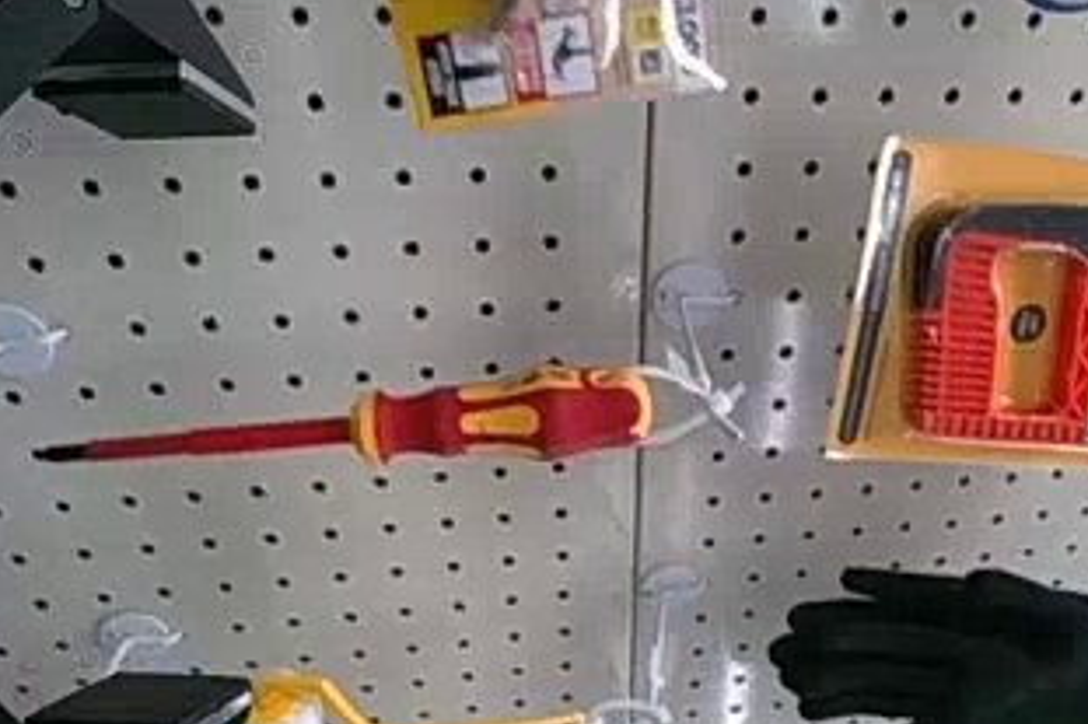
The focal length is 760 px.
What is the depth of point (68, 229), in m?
0.294
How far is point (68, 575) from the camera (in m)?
0.372
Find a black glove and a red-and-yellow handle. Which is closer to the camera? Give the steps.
Black glove: pixel (984, 655), depth ≈ 36.5 cm
Red-and-yellow handle: pixel (557, 414), depth ≈ 25.2 cm
Compare the depths: 25.2 < 36.5
Closer to the camera: red-and-yellow handle
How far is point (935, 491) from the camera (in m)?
0.428
